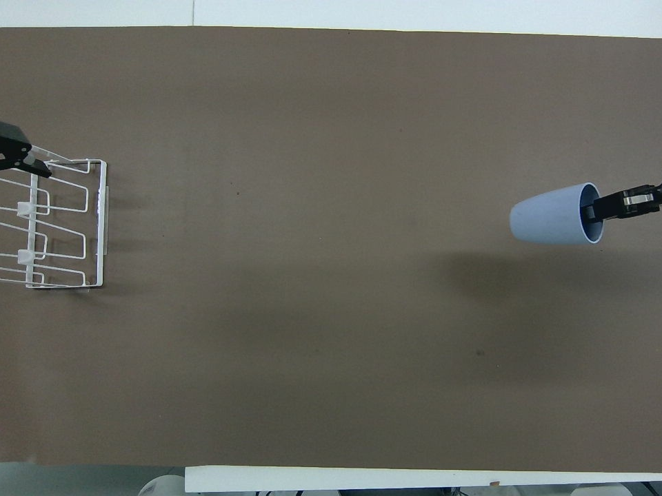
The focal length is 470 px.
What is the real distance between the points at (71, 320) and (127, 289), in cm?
11.2
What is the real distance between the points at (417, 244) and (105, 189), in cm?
57.4
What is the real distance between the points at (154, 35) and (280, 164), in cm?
34.5
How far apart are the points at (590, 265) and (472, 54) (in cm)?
45.0
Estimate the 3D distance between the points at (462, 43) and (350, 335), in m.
0.581
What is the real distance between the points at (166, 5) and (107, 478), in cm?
150.4
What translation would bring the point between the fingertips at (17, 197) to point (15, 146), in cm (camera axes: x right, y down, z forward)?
4.7, -4.2, -6.1
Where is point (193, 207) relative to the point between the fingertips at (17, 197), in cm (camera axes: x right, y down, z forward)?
4.7, -1.9, 33.7
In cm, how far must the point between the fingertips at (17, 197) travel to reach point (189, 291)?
35.5
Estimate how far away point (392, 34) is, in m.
0.885
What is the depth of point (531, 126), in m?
0.876
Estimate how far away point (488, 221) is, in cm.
85.4
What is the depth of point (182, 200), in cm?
85.0
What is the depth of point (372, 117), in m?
0.876
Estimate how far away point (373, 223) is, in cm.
85.2
